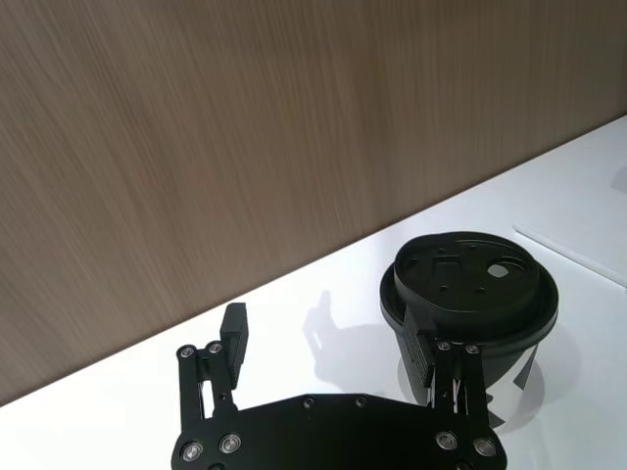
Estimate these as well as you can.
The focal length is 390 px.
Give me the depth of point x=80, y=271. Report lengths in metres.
Roughly 0.327 m.
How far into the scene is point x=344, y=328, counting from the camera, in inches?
Roughly 13.7 in.
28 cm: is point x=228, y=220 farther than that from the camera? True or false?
True.
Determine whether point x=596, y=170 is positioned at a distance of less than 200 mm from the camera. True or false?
False.
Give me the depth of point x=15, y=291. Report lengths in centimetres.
Roughly 31.3 cm.
